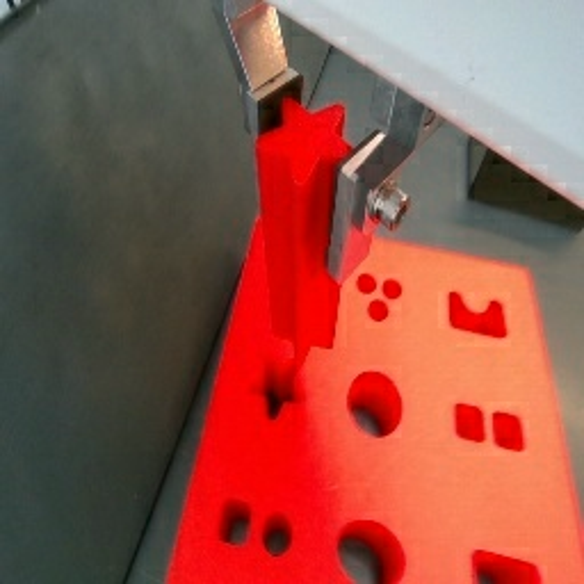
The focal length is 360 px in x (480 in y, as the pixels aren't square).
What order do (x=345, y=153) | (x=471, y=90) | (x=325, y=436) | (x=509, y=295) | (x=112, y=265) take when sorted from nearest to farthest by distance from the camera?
(x=471, y=90), (x=345, y=153), (x=325, y=436), (x=112, y=265), (x=509, y=295)

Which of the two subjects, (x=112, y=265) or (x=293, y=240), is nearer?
(x=293, y=240)

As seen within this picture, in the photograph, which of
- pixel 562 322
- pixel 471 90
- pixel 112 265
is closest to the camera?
pixel 471 90

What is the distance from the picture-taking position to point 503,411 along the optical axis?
9.36 inches

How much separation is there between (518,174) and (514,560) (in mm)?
287

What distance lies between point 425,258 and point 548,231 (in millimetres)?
191

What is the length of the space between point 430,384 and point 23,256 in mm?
268

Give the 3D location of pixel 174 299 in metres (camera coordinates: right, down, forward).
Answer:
(-0.089, 0.003, 0.286)

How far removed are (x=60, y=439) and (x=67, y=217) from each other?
0.349 feet

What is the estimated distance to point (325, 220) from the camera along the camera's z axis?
4.83 inches

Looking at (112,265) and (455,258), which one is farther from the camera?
(455,258)

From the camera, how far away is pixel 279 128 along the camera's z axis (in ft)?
0.409

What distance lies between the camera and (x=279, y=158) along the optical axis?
115 mm

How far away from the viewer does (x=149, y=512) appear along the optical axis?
0.814ft

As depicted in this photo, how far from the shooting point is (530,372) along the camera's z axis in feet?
0.822

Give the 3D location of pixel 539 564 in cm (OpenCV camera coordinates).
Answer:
(14.2, 11.3, 19.9)

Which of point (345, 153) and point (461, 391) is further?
point (461, 391)

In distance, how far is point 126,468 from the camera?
24.1cm

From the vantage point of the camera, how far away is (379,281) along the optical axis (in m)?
0.284

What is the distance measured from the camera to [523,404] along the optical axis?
0.240 meters

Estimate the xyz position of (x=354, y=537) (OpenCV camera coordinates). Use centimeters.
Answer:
(4.4, 11.5, 22.4)

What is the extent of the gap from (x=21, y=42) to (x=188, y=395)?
213 millimetres

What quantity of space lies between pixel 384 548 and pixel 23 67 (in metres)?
0.321
